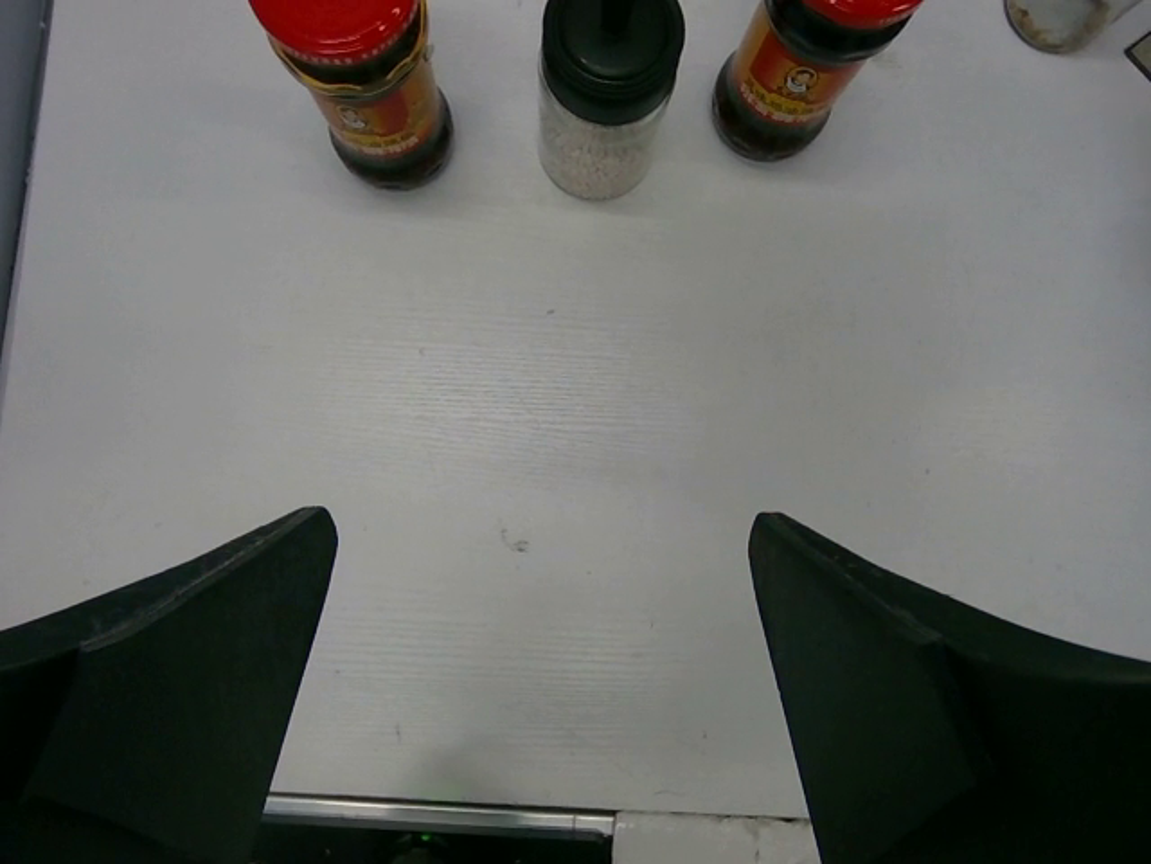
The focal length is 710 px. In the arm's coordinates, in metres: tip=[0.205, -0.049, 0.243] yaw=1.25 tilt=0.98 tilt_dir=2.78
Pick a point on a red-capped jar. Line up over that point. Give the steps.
Red-capped jar: at (369, 90)
Spot straight below the gripper: (532, 514)
Gap right in the picture ≈ -0.070 m
Gap up in the picture ≈ 0.174 m
Picture right, in the arm's axes = (cos(yaw), sin(yaw)) = (cos(1.25), sin(1.25)) = (0.315, 0.949)
Picture up, in the arm's axes = (-sin(yaw), cos(yaw)) = (-0.949, 0.315)
Move = gap right × picture right + gap up × picture up = -0.070 × (0.315, 0.949) + 0.174 × (-0.949, 0.315) = (-0.187, -0.012) m
New position = tip + move = (0.205, -0.049) + (-0.187, -0.012) = (0.018, -0.061) m
Distance to move = √((-0.187)² + (-0.012)²) = 0.187 m
Lined up before moving (within 0.02 m)? 0.187 ≥ 0.02, so no
